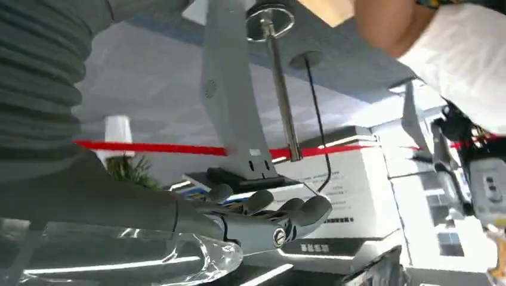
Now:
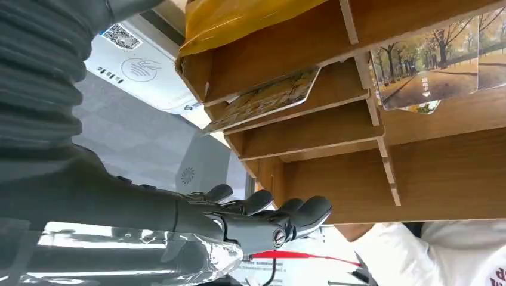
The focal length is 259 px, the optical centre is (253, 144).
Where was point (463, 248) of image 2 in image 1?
out of view
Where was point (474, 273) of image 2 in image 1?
out of view
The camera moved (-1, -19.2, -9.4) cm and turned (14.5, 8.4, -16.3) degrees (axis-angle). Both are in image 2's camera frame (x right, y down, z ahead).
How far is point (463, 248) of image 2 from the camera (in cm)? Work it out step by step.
In image 1: out of view, so can't triangulate
Depth ≈ 59.3 cm
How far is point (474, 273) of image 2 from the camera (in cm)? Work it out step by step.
In image 1: out of view, so can't triangulate
Depth ≈ 56.8 cm
